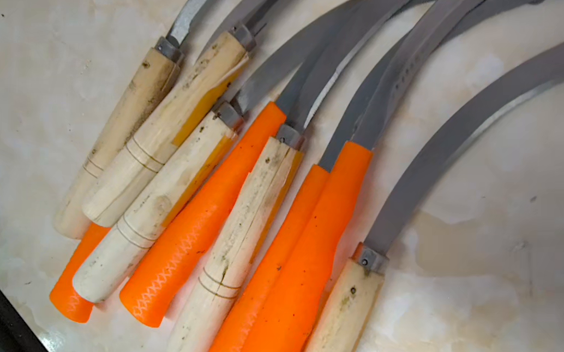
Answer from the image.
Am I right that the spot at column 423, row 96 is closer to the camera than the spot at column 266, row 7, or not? Yes
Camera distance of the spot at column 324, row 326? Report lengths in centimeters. The distance between the lens and the spot at column 324, row 326 is 17.3 cm.
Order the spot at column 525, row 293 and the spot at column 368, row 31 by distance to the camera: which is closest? For the spot at column 525, row 293 versus the spot at column 368, row 31, closer to the camera is the spot at column 525, row 293.
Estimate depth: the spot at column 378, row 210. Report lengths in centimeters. The spot at column 378, row 210 lies at roughly 19.0 cm from the camera.
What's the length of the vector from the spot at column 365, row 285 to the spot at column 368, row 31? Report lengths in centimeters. The straight-line distance between the spot at column 365, row 285 and the spot at column 368, row 31 is 12.5 cm.
